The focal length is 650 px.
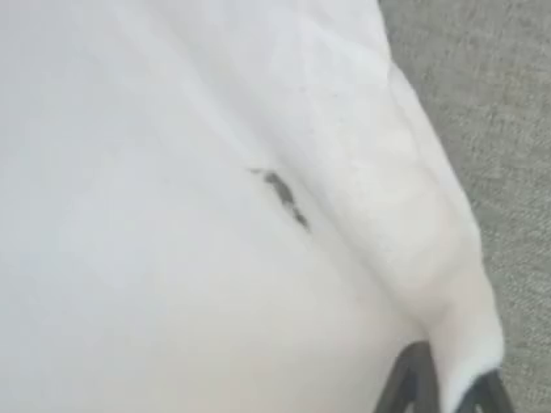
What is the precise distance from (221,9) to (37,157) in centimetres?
5.4

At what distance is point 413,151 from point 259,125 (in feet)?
0.110

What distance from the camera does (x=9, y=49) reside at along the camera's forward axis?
163 millimetres

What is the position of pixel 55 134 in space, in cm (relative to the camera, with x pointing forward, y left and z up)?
(16.0, 4.8, 1.5)

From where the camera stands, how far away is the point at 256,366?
0.493 feet

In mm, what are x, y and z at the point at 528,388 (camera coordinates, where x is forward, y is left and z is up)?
(133, -56, -40)

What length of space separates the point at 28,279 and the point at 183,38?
6.7cm

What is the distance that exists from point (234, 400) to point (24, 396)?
0.174ft

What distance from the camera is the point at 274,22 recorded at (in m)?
0.143

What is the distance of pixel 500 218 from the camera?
0.133m

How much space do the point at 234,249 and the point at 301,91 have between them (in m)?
0.038

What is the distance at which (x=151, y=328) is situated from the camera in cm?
15.8

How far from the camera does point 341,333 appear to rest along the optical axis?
0.141 metres

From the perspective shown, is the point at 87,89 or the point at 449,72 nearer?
the point at 449,72

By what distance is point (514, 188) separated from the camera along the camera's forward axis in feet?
0.436

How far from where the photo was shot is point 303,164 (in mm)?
142

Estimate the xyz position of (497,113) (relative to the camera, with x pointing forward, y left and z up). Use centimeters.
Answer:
(13.4, -4.6, 2.0)

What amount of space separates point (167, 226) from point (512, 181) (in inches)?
3.04

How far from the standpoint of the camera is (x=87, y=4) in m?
0.158
